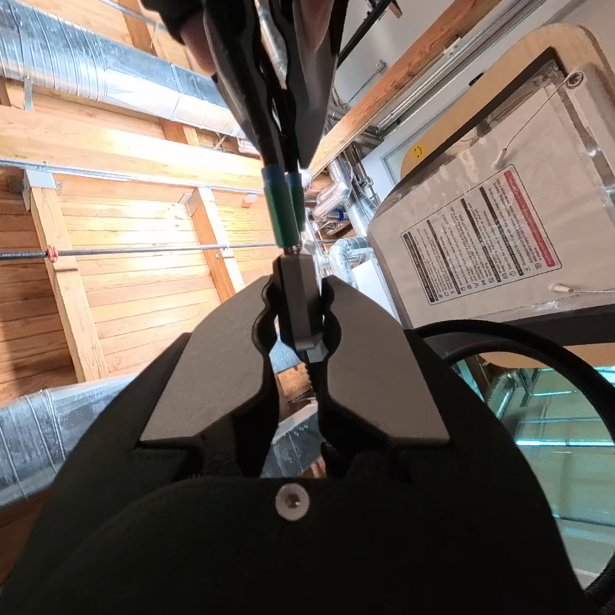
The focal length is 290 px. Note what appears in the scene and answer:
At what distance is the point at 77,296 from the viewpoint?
6.176ft

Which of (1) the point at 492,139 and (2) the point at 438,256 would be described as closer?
(1) the point at 492,139

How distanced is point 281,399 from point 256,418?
2713mm

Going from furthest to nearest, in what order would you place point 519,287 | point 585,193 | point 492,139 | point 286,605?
point 519,287, point 492,139, point 585,193, point 286,605

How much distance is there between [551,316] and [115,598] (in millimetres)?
428

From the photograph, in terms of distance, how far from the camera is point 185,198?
2.896 m

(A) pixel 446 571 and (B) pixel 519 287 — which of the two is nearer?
(A) pixel 446 571

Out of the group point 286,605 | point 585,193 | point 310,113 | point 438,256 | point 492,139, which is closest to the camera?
point 286,605

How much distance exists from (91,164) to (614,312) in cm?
281.5

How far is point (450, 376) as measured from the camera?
7.9cm

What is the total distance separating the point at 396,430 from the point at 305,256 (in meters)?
0.071

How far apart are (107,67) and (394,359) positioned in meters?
2.828

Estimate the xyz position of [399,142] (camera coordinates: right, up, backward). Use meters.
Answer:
(1.228, 2.227, -3.878)

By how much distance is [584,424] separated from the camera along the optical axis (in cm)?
461.4

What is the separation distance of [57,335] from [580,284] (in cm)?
263.0

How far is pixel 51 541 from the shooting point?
4.9cm

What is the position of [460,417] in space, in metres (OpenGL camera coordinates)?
(0.036, -0.025, -0.069)

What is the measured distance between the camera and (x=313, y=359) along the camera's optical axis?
134 millimetres

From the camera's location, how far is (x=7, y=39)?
1585mm

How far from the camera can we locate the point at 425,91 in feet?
13.004

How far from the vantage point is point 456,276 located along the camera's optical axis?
42.1 centimetres

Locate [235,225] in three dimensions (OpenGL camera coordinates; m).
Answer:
(-0.836, 0.964, -3.333)

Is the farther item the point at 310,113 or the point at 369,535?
the point at 310,113
